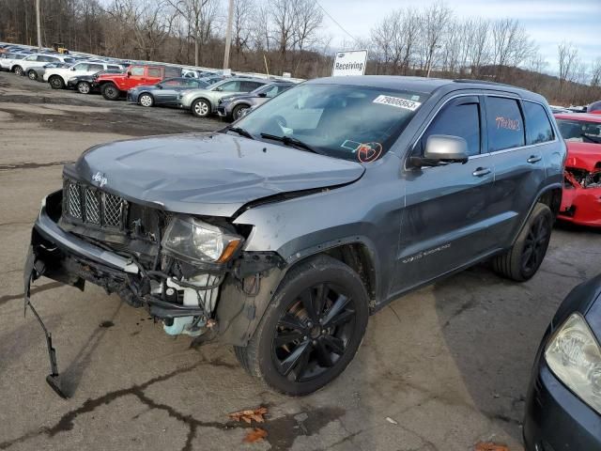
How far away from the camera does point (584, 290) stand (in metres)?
2.51

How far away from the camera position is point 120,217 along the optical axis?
2.78 m

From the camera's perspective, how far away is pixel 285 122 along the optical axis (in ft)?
12.8

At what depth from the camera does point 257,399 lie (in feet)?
9.73

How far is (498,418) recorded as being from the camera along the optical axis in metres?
3.02

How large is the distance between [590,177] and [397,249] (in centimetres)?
515

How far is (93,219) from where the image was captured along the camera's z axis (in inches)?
116

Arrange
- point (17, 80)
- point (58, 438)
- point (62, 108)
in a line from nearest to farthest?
point (58, 438) → point (62, 108) → point (17, 80)

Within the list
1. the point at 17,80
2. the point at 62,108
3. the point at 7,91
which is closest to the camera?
the point at 62,108

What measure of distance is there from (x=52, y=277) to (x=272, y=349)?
4.79 feet

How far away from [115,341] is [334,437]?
1.59 metres

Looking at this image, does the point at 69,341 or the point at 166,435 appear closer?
the point at 166,435

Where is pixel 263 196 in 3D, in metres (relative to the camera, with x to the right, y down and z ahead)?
(-0.18, -0.14, 2.55)

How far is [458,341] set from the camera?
12.7 feet

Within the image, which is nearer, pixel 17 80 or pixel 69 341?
pixel 69 341

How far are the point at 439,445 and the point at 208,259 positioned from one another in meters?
1.58

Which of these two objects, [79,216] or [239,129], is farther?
[239,129]

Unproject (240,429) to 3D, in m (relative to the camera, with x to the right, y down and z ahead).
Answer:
(-0.31, 1.07, 2.71)

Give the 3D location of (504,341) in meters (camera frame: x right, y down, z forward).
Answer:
(1.57, 0.89, 3.96)

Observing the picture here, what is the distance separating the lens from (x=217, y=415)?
2.79m

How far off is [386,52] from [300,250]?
4871 cm

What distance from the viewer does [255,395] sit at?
3006mm

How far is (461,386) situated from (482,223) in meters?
1.38
